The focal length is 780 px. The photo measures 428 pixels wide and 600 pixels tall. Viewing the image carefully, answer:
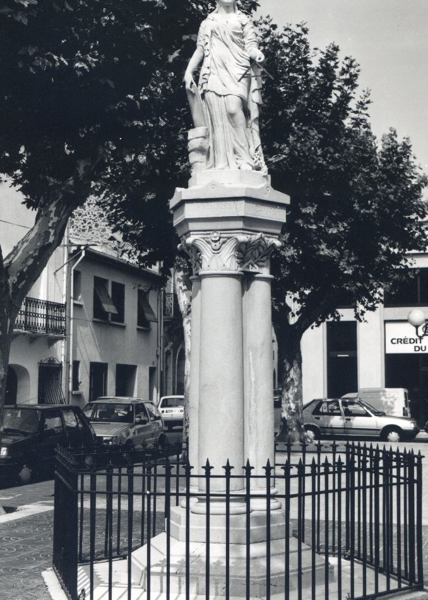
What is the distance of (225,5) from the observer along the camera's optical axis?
7.40m

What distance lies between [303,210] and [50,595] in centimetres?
1473

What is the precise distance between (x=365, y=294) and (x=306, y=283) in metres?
2.54

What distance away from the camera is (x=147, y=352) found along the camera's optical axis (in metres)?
38.0

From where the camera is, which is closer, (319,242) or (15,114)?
(15,114)

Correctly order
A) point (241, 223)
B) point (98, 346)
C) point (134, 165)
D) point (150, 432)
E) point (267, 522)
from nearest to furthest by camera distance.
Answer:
point (267, 522)
point (241, 223)
point (134, 165)
point (150, 432)
point (98, 346)

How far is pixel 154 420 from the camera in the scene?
21467 mm

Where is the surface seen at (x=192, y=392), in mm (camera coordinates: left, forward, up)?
(206, 7417, -881)

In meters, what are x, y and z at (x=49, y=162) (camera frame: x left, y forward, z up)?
(2.84, 13.52, 2.38)

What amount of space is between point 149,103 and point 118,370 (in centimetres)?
2263

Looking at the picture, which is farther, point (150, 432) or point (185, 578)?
point (150, 432)

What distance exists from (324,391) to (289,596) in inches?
1213

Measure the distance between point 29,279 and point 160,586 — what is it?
7267 millimetres

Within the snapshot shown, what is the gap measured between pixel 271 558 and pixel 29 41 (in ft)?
29.7

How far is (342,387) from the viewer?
36.5 metres

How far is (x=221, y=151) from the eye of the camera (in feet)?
23.9

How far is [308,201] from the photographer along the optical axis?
20.3 meters

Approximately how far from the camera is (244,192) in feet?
22.7

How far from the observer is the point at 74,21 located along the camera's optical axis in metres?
12.5

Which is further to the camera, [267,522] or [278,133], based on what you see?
[278,133]

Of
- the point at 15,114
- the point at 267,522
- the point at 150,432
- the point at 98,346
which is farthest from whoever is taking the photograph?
the point at 98,346

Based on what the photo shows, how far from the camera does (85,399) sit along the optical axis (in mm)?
30966

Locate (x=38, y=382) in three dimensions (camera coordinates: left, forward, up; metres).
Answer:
(6.20, 27.66, -2.91)
